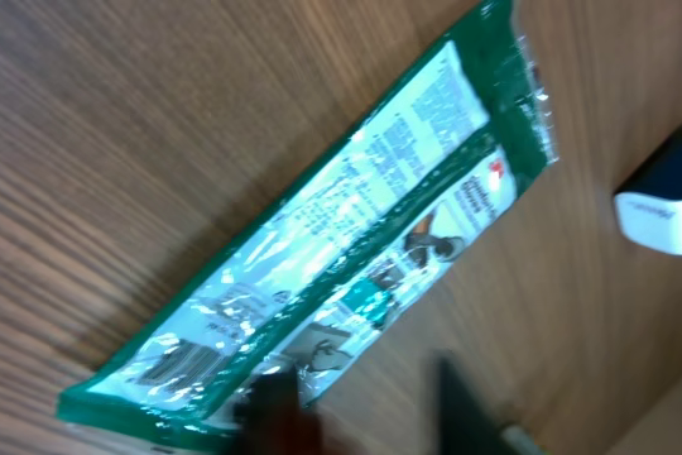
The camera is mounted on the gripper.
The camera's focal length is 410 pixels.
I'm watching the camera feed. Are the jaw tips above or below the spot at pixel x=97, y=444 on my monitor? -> Above.
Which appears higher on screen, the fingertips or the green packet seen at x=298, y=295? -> The green packet seen at x=298, y=295.
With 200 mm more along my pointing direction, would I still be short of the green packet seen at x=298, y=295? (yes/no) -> No.
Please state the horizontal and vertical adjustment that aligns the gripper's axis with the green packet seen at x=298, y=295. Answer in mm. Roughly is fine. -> left by 40, down by 58
